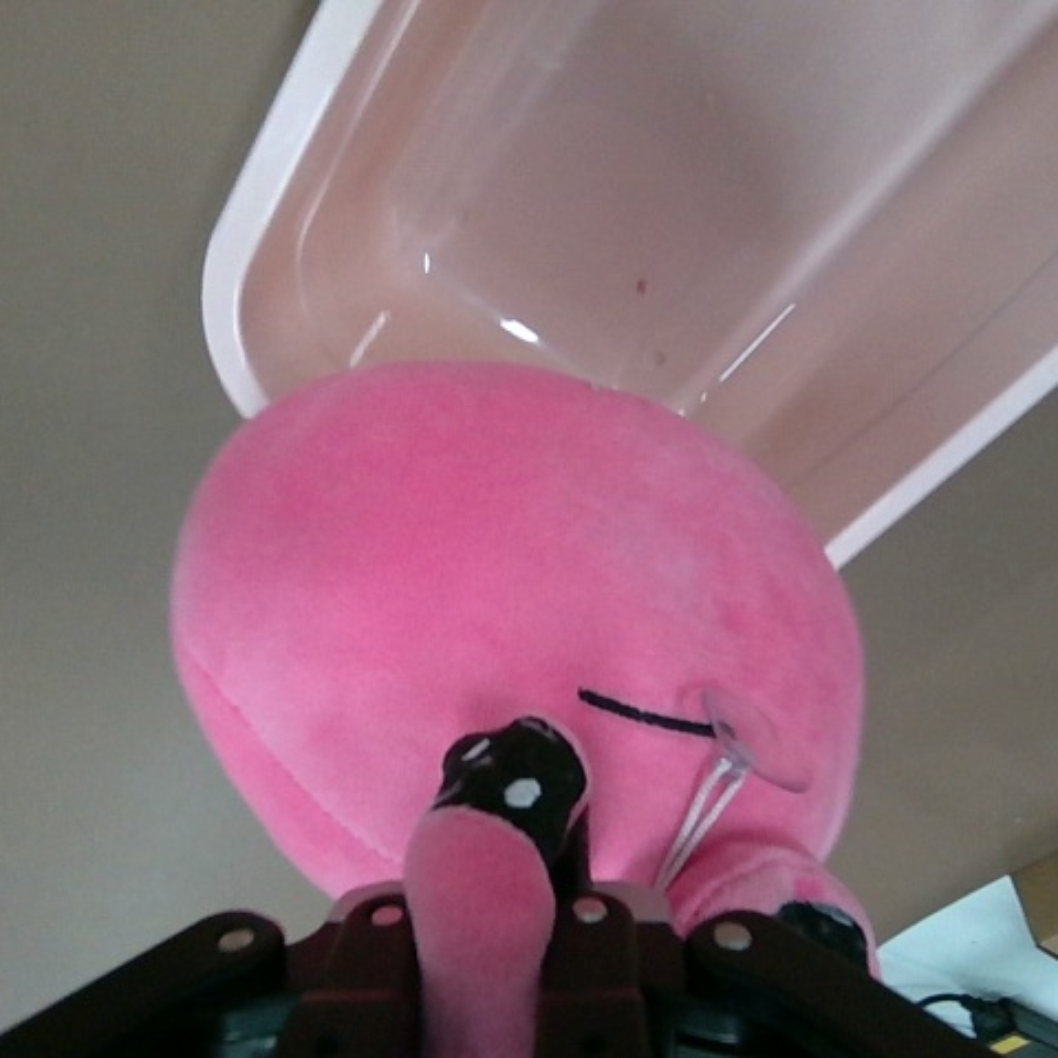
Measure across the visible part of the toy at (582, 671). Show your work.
Physical size ≈ 14.8 cm
Endpoints: (228, 771), (846, 597)
Size in pixels = √((846 − 228)² + (771 − 597)²) = 642 px
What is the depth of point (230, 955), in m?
0.106
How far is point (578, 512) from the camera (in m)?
0.185
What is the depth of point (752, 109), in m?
0.355
